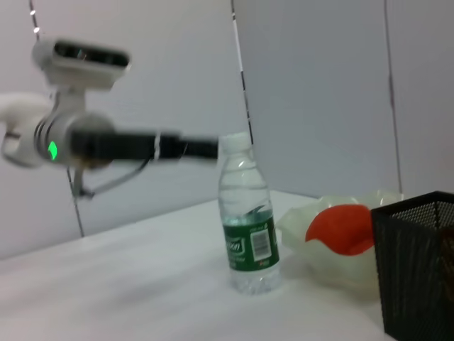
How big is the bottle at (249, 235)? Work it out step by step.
Real size ≈ 17.9 cm
Endpoints: (233, 134), (259, 293)
Apparent size = √((259 − 233)² + (293 − 134)²) = 161 px
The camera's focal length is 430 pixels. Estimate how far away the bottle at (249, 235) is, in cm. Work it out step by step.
Distance = focal length × real size ÷ apparent size = 430 × 17.9 ÷ 161 = 47.8 cm
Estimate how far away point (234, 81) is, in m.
0.971
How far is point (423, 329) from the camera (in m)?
0.325
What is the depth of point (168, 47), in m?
0.899
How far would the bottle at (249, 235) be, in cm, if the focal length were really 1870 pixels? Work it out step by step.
Distance = focal length × real size ÷ apparent size = 1870 × 17.9 ÷ 161 = 207.9 cm
